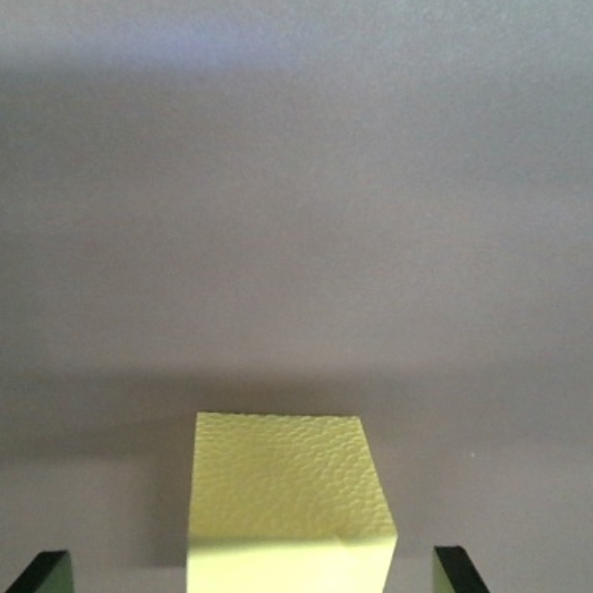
How far ahead along the tool axis is the yellow block @ (293, 533) from the TCP?

Still 0.9 centimeters.

Estimate how far the yellow block @ (293, 533) sits to the left or right of the gripper tips.

From here, 1.1 centimeters to the right.

